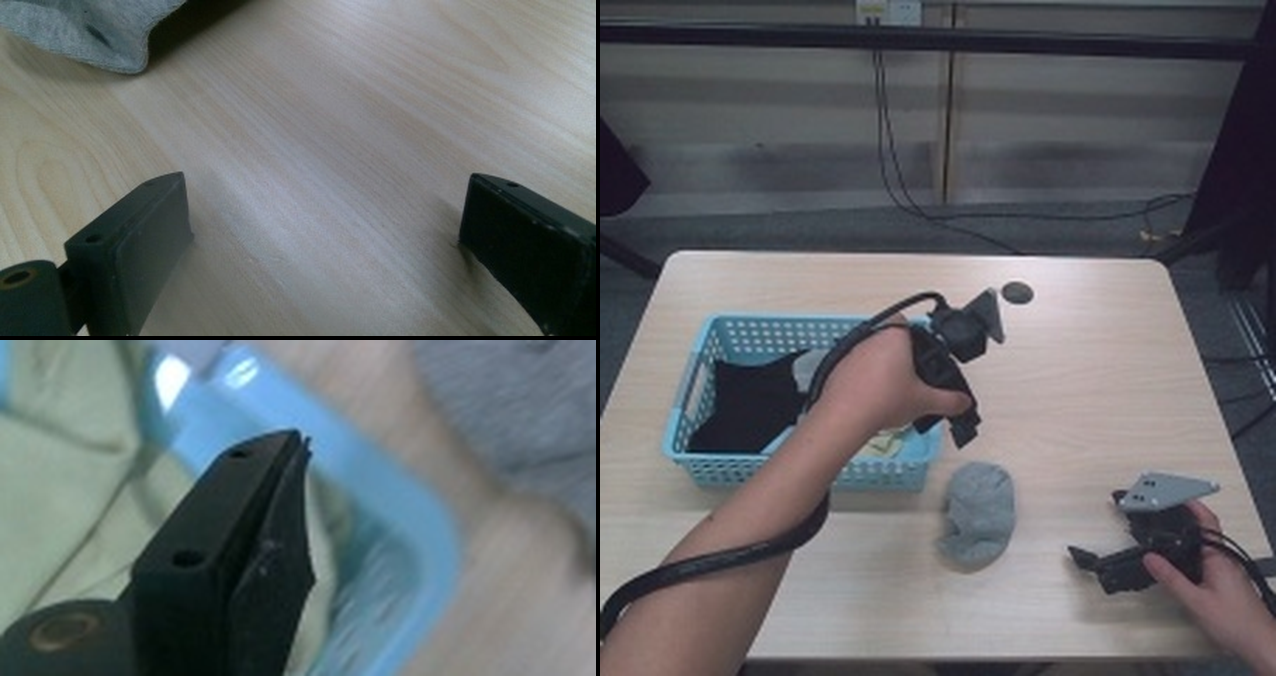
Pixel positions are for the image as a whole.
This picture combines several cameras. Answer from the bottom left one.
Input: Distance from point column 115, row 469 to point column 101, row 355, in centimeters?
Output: roughly 3.2cm
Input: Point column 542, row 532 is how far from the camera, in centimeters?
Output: roughly 23.6cm
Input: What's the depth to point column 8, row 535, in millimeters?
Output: roughly 235mm
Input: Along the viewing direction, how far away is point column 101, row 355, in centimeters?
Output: roughly 22.1cm
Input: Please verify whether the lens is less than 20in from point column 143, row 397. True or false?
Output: true
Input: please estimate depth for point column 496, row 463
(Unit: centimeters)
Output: roughly 22.7cm
